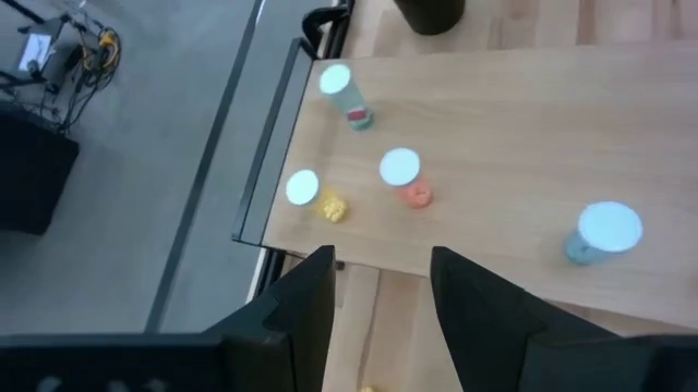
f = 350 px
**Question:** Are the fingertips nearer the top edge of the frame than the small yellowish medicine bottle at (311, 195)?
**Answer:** No

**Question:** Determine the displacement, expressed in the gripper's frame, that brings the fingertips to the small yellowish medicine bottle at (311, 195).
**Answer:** Left by 3.9 cm, then down by 2.6 cm, then forward by 13.4 cm

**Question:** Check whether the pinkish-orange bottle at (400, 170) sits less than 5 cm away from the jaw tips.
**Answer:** No

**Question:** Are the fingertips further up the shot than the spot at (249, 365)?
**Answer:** Yes

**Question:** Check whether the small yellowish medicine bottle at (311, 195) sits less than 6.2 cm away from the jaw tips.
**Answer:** No

